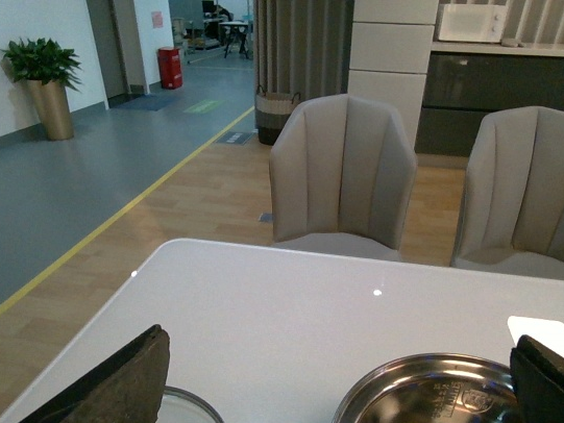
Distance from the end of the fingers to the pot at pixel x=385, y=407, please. 303 millimeters
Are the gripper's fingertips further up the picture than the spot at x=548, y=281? no
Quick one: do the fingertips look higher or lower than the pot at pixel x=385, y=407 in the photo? higher
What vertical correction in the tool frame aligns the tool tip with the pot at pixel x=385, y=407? down 236 millimeters
